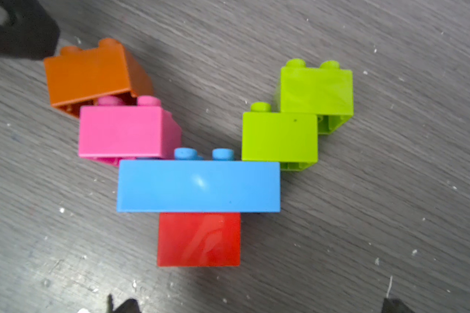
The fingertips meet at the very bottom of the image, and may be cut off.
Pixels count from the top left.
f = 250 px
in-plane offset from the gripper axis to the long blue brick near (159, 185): 1.7 in to the left and 1.6 in up.
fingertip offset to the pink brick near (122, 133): 2.3 in to the left, 2.2 in up and 1.1 in forward.
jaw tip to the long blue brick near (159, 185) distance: 2.5 in.
